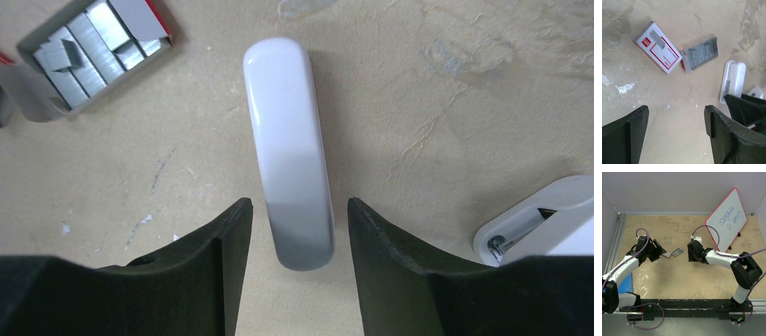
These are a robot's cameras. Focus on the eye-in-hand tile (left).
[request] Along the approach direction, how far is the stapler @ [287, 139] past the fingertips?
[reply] 0.4 inches
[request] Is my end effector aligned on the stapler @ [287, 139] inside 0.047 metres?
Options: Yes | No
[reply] Yes
